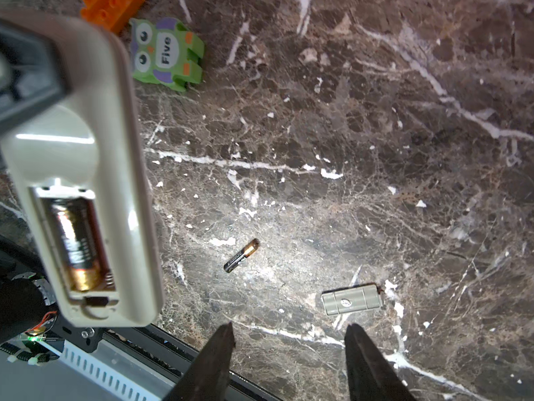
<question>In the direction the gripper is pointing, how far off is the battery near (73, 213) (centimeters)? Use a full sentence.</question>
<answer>The remaining forward travel before the fingers are even with the battery near (73, 213) is 2.3 cm.</answer>
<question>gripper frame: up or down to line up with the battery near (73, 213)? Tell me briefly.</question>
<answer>The gripper should go up.</answer>
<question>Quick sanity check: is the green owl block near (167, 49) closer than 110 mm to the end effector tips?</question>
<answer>No</answer>
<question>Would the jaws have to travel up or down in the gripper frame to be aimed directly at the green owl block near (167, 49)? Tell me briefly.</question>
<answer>Move the gripper up.</answer>
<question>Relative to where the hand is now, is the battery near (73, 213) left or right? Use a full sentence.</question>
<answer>To bring the tool in line with the battery near (73, 213), nudge it left.</answer>
